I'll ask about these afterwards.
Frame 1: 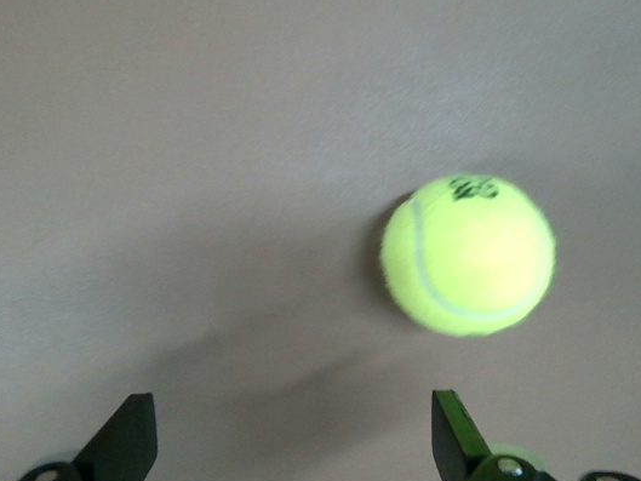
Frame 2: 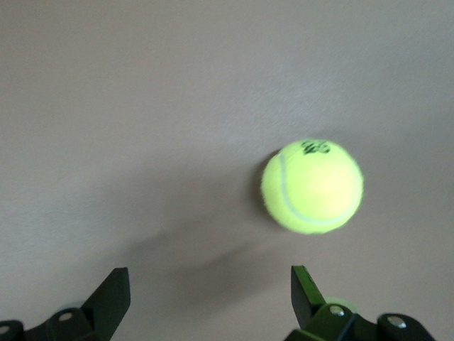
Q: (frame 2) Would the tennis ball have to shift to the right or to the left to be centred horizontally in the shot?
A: left
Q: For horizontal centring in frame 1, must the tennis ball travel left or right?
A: left
